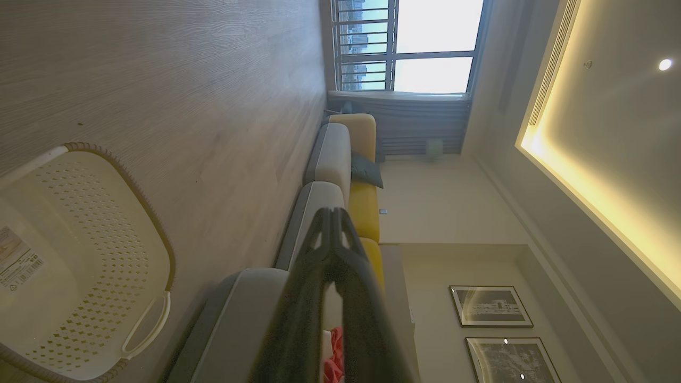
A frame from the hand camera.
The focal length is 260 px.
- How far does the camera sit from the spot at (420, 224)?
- Approximately 294.9 centimetres
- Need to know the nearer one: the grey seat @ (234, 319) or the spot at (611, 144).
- The grey seat @ (234, 319)
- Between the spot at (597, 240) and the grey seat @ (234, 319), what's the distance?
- Approximately 311.6 centimetres
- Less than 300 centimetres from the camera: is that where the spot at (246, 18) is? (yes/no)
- Yes
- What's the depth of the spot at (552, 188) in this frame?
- Approximately 287.9 centimetres
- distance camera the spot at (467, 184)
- Approximately 367.9 centimetres
